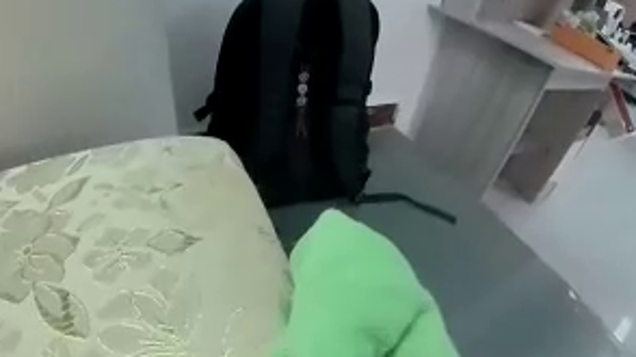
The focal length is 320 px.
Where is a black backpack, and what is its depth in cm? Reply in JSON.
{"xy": [293, 76], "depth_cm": 56.7}
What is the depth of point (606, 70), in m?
0.862
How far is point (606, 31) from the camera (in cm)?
234.8
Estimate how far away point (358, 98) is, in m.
0.616
